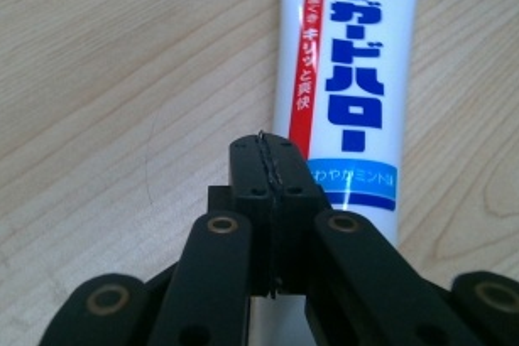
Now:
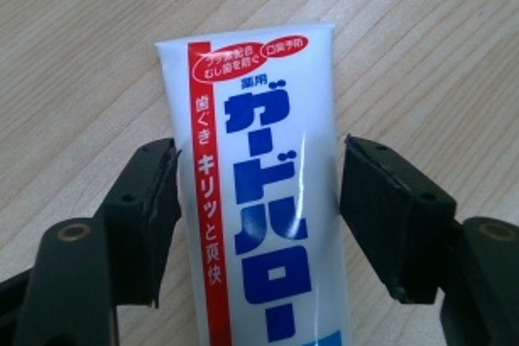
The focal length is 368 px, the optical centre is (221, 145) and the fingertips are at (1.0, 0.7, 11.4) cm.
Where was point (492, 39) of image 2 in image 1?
out of view
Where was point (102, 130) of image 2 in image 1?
[198, 40]
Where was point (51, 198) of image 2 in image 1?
[151, 84]
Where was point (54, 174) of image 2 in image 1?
[155, 67]
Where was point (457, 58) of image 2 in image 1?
[492, 14]
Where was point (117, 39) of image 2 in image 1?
out of view
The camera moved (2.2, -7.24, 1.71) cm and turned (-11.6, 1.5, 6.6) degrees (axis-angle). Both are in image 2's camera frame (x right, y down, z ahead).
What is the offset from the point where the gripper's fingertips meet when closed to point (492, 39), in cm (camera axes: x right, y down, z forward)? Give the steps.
Match in image 1: out of view, so can't triangulate
Depth by eye ~ 13.4 cm
Right of the camera = (x - centre x) * depth / focal length = (492 - 221) * 13.4 / 368 = 9.9 cm
Down from the camera = (y - centre y) * depth / focal length = (39 - 145) * 13.4 / 368 = -3.9 cm
Offset = (right, down, depth) - fingertips = (9.9, -3.9, 13.4) - (1.0, 0.7, 11.4) = (8.9, -4.6, 2.0) cm
Between the fingers? no
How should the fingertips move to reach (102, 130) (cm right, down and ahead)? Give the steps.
Match in image 1: (198, 40)
Lens distortion: small
With the camera's turn undone = (198, 40) rotated by (11.6, -1.5, -6.6) degrees = (168, -43)
Shift in y = -43 - 130 = -173 px
Pixels from centre = -43 - 145 = -188 px
Depth = (focal length * move down - pixels from centre * move ahead) / shift = (368 * (-7.24) - (-188) * 1.71) / (-173) = (-2664.32 - (-321.48)) / (-173) = -2342.84 / (-173) = 13.5 cm
Right of the camera = (x - centre x) * depth / focal length = (102 - 221) * 13.5 / 368 = -4.4 cm
Down from the camera = (y - centre y) * depth / focal length = (130 - 145) * 13.5 / 368 = -0.6 cm
Offset = (right, down, depth) - fingertips = (-4.4, -0.6, 13.5) - (1.0, 0.7, 11.4) = (-5.4, -1.3, 2.1) cm
Between the fingers? no
